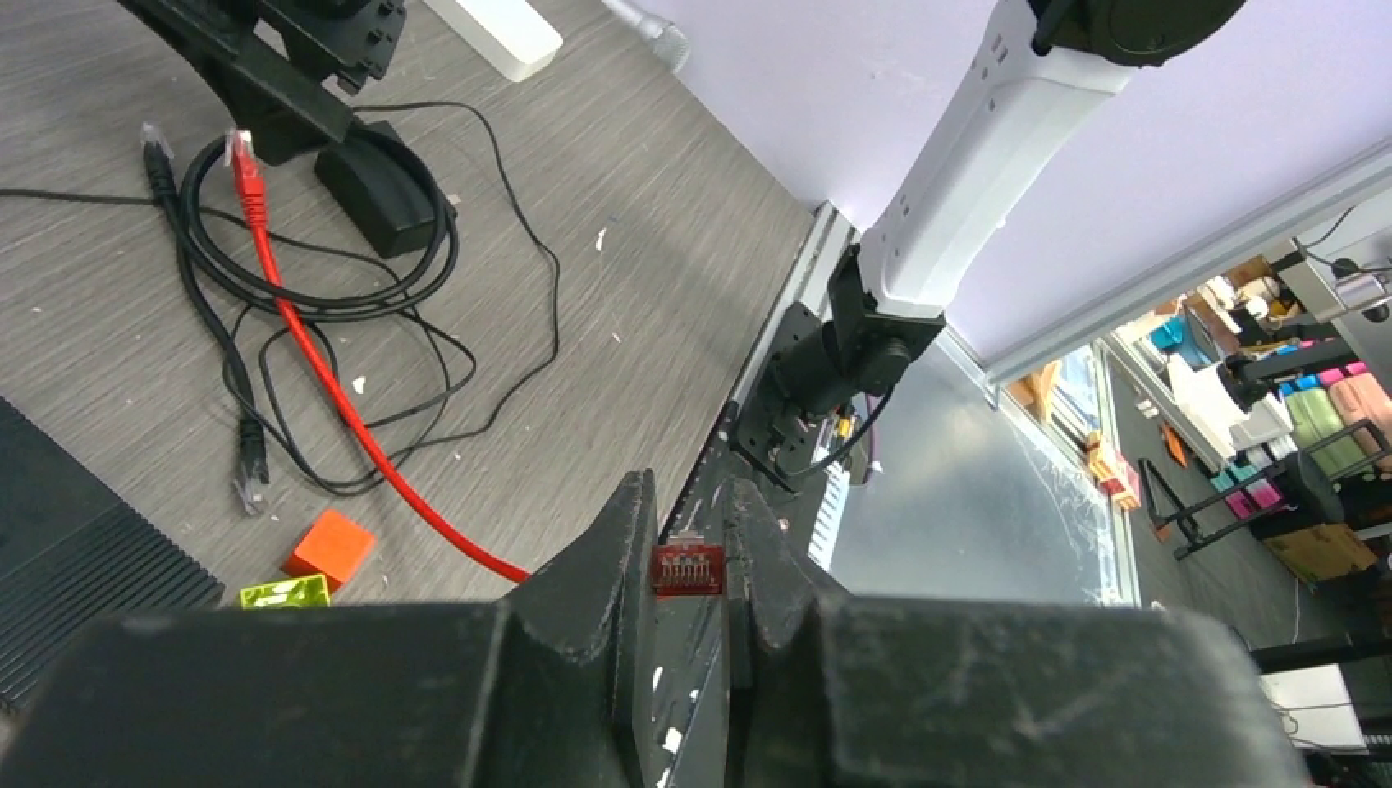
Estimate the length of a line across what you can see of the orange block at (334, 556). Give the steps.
Physical span ≈ 2.6 cm
Opposite edges: (304, 536), (355, 570)
Span in the image = √((355 − 304)² + (570 − 536)²) = 61 px
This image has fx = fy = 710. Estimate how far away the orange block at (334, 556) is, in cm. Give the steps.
Depth = focal length × physical span ÷ span in the image = 710 × 2.6 ÷ 61 = 30.3 cm
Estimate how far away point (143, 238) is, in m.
0.34
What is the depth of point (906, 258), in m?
0.44
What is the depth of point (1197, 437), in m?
1.27
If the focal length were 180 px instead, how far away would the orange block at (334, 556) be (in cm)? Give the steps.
Depth = focal length × physical span ÷ span in the image = 180 × 2.6 ÷ 61 = 7.7 cm
